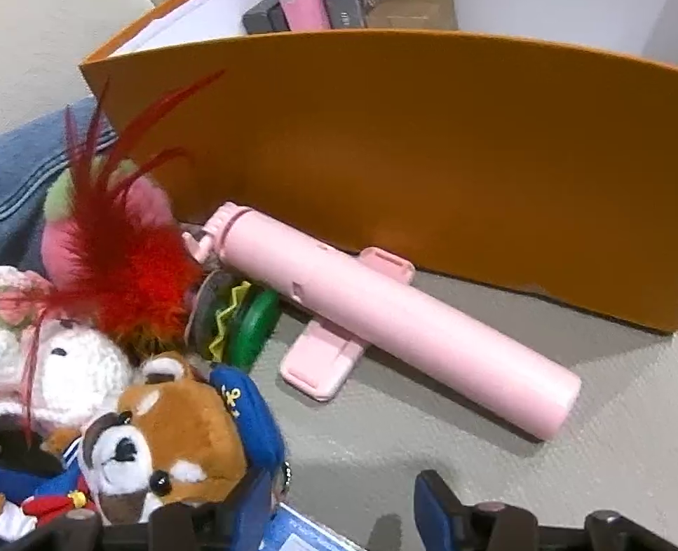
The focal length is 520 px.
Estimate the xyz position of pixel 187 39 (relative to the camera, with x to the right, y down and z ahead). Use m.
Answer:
(-0.093, -0.150, 0.295)

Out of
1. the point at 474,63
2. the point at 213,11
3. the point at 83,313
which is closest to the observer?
the point at 474,63

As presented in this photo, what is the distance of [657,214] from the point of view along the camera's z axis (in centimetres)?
15.2

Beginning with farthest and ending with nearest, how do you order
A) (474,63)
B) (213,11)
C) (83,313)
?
(213,11)
(83,313)
(474,63)

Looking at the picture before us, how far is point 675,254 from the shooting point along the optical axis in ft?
0.522

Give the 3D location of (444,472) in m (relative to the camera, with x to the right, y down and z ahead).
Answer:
(0.039, 0.072, 0.180)

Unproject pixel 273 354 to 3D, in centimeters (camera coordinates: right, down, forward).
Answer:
(-3.0, 3.6, 23.5)

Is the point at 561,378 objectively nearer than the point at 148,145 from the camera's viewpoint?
Yes

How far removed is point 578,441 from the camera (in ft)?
0.574

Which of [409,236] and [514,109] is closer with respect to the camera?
[514,109]

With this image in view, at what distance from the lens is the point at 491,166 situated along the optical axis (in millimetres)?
177

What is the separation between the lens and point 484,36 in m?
0.139

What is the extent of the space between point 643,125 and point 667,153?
0.48 inches

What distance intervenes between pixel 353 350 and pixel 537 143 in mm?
112

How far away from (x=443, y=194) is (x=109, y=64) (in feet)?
0.550

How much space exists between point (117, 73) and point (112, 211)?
70 millimetres

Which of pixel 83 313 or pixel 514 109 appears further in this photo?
pixel 83 313

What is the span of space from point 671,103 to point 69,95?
1.293ft

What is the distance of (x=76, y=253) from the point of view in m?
0.215

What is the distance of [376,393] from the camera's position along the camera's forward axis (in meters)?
0.209

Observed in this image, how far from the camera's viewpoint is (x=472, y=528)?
0.283 ft

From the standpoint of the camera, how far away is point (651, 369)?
18.6 cm

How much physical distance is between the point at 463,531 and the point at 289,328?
0.165m
